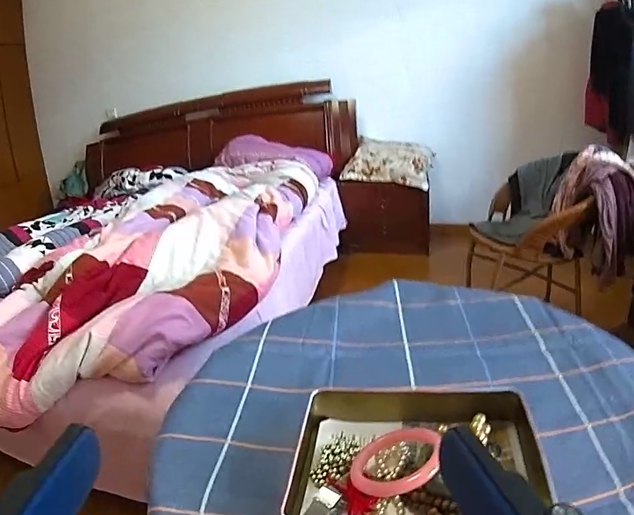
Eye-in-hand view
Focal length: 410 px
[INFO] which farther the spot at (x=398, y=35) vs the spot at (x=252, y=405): The spot at (x=398, y=35)
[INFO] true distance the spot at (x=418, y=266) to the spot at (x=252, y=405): 1.94 m
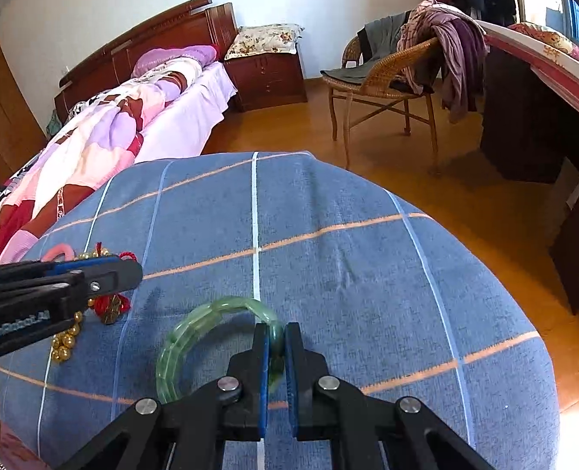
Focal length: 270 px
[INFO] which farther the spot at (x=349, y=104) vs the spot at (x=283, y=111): The spot at (x=283, y=111)
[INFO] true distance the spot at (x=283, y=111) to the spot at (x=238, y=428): 1.93 m
